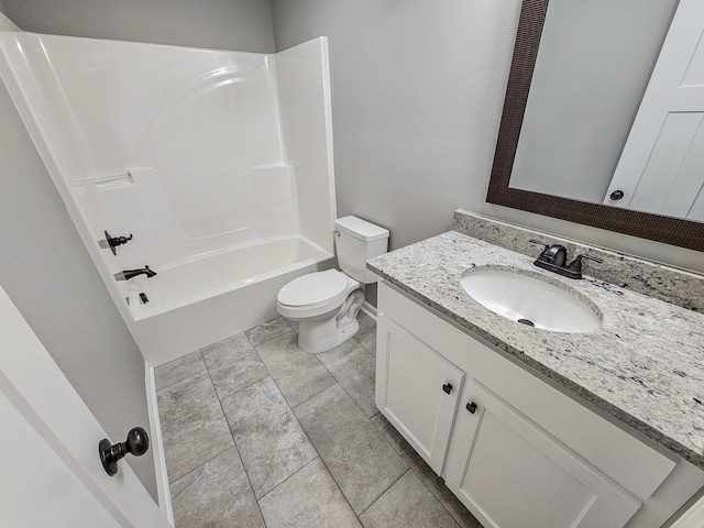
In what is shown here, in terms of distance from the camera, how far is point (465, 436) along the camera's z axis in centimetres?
95

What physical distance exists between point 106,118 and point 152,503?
2.18 metres

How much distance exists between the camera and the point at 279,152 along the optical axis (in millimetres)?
2543

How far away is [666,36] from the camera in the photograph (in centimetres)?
78

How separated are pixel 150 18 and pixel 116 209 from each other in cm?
121

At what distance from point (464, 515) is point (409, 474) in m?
0.24

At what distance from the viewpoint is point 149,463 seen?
109 cm

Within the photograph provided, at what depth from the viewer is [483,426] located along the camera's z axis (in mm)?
881

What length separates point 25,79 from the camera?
4.98 feet

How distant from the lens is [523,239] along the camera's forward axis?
1.15 meters

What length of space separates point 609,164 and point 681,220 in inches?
9.6

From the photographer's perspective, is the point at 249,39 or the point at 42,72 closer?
the point at 42,72

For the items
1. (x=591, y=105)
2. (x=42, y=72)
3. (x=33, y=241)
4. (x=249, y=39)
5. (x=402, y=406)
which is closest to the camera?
(x=33, y=241)

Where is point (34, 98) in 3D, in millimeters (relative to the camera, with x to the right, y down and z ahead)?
(-1643, -857, 1533)

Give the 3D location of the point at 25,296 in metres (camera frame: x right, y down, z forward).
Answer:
(-0.66, 0.07, 0.60)

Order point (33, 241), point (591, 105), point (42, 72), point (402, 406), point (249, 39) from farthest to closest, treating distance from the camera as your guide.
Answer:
point (249, 39) > point (42, 72) > point (402, 406) > point (591, 105) > point (33, 241)

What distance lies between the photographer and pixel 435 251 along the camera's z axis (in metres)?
1.17

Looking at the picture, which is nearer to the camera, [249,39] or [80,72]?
[80,72]

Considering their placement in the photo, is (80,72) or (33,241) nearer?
(33,241)

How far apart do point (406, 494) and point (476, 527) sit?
27 cm

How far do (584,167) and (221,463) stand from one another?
6.04 feet

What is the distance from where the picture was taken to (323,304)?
1.72m

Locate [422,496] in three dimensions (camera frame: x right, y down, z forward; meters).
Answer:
(0.28, 0.93, 1.19)
